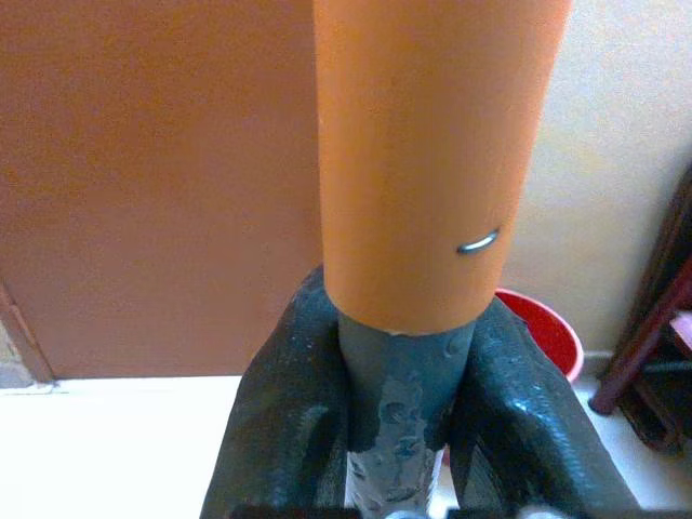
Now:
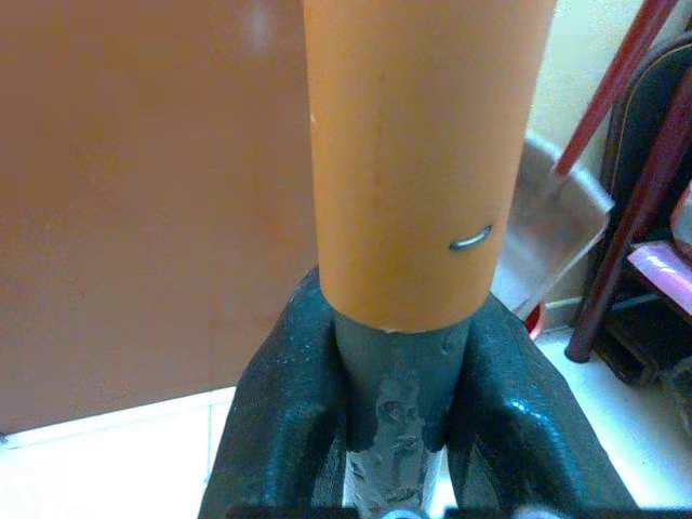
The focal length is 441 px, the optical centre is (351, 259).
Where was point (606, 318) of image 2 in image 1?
[636, 377]
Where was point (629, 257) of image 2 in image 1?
[672, 323]
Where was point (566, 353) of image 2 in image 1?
[589, 403]
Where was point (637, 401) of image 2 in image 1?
[655, 464]
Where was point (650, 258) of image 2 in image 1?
[691, 327]
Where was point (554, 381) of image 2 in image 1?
on the gripper
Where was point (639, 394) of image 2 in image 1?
[659, 456]
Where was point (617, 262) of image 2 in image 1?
[658, 325]
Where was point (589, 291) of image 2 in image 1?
[623, 349]
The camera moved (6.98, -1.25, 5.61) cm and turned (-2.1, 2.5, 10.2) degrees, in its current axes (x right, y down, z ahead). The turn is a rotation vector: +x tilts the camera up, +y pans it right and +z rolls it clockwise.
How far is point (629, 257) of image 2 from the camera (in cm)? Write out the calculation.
In image 1: (672, 323)
Lens distortion: small
Without the rotation = (672, 323) rotated by (2.1, -2.5, -10.2) degrees = (647, 251)
Parallax in x = 647 - 629 = 18 px
Pixels from centre = 647 - 351 = 296 px
Depth = (focal length × move right - pixels from centre × move ahead) / parallax = (441 × 6.98 - 296 × 5.61) / 18 = (3078.18 - 1660.56) / 18 = 1417.62 / 18 = 78.8 cm
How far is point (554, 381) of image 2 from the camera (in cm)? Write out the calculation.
In image 1: it moves with the camera, so can't triangulate
Depth by eye ≈ 6.3 cm
